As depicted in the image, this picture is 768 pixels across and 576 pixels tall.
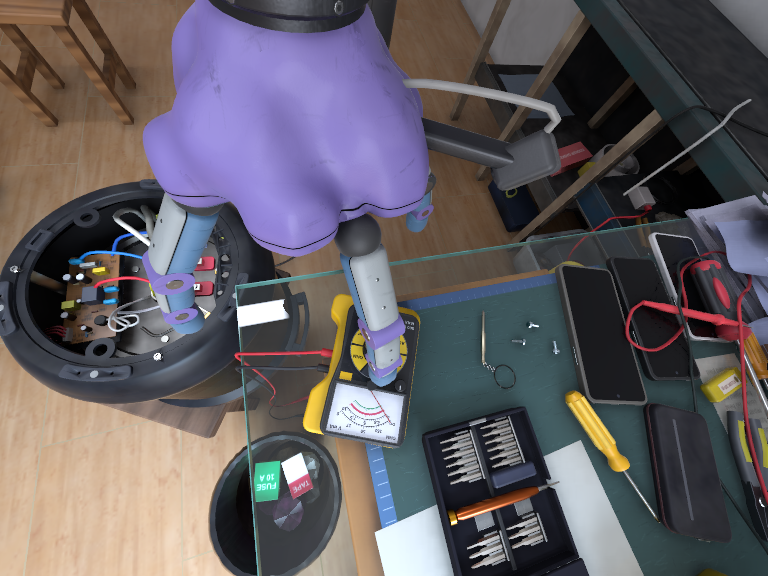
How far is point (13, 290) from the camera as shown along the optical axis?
0.294m

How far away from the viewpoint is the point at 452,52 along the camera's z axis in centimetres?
158.0

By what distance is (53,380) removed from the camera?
0.277 metres

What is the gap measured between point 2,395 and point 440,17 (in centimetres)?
244.6

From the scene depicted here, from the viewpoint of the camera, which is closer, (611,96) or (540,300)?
(540,300)

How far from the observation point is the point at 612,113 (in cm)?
106.8

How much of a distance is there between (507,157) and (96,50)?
6.042ft

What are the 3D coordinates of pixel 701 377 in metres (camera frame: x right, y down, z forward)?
(0.372, 0.105, 0.339)

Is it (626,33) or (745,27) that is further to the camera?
(745,27)

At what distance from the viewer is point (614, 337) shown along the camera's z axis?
0.328m

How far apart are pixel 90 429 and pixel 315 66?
3.420ft

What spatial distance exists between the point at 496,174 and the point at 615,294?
320 mm

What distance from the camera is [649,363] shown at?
1.064 ft

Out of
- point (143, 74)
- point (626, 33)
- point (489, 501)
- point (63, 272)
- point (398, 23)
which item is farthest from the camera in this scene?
point (398, 23)

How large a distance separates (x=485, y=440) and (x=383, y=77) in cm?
29.1

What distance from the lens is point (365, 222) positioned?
135 mm

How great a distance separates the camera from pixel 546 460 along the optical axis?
0.276 metres

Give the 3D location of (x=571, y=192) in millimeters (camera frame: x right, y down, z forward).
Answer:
(541, -276, 835)

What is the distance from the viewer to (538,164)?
12.4 cm

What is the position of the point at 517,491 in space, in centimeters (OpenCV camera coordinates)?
(11.5, 17.5, 24.8)

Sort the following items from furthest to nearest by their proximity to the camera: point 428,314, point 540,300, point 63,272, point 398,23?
point 398,23
point 63,272
point 540,300
point 428,314

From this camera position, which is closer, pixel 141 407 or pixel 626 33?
pixel 141 407

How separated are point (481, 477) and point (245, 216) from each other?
28.2 centimetres
